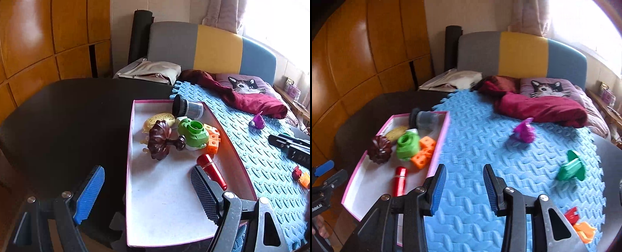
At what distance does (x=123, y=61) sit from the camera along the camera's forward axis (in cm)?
134.7

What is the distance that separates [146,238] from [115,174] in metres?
0.120

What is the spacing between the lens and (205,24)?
2.894 feet

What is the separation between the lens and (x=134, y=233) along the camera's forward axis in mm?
129

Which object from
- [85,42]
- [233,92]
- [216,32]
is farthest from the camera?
[85,42]

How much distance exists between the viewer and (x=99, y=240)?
0.121m

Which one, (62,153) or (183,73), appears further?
(183,73)

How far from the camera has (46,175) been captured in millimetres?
187

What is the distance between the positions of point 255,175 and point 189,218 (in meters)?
0.171

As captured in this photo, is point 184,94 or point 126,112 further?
point 184,94

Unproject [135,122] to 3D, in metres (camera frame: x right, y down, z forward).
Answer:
(-0.045, -0.007, 0.300)

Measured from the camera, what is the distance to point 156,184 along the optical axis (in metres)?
0.190

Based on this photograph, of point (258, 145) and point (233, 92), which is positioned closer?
point (258, 145)

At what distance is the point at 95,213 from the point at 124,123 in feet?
0.712

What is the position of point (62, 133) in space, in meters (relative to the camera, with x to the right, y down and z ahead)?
(-0.236, 0.017, 0.286)

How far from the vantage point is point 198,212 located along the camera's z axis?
0.513 feet

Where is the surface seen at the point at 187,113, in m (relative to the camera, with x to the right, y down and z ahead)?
(0.073, -0.029, 0.296)

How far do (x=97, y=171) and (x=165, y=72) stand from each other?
0.625 m

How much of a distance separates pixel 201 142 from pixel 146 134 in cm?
11.2

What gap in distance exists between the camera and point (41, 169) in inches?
7.66

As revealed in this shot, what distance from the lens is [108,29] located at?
1090 mm

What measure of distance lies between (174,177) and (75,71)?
3.512ft

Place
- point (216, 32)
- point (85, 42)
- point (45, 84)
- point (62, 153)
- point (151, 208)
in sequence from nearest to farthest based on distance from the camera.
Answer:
point (151, 208)
point (62, 153)
point (45, 84)
point (216, 32)
point (85, 42)
